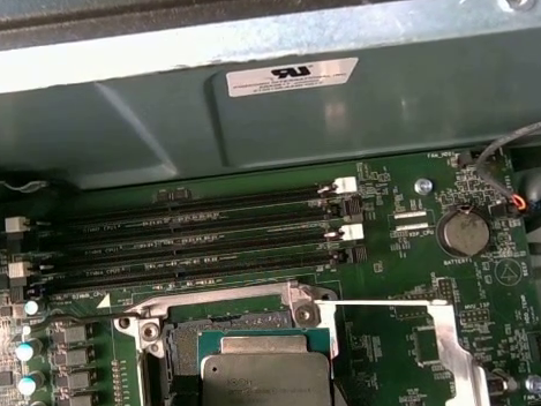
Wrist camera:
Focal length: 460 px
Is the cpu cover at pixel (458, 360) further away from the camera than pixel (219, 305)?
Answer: No.
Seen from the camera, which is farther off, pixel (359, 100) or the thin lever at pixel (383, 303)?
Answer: thin lever at pixel (383, 303)
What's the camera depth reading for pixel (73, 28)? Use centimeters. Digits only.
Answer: 6.8
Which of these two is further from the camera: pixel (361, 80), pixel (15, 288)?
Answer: pixel (15, 288)
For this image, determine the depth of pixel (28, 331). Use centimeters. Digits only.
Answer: 20.4
